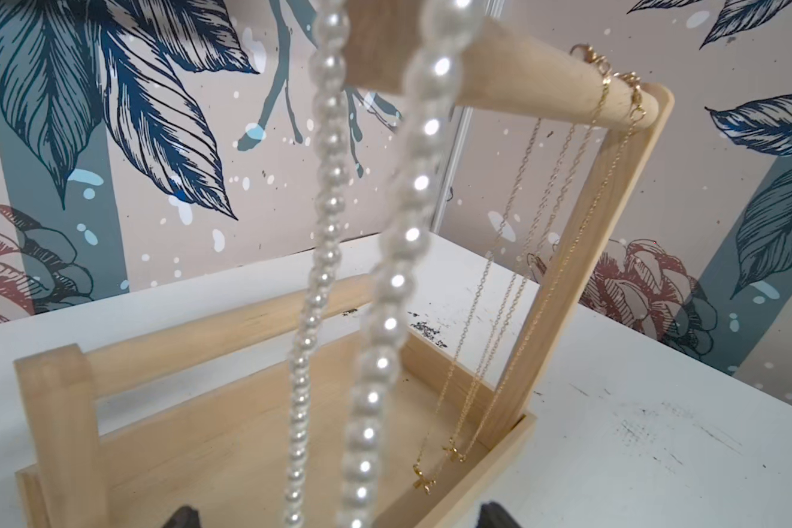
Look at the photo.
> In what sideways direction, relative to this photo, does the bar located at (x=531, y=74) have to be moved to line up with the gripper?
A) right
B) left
B
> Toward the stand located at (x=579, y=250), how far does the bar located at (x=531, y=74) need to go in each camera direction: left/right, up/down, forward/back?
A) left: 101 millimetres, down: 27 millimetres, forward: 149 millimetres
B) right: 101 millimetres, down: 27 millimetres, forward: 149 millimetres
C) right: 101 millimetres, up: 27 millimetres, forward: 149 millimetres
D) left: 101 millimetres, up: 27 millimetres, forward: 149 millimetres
B
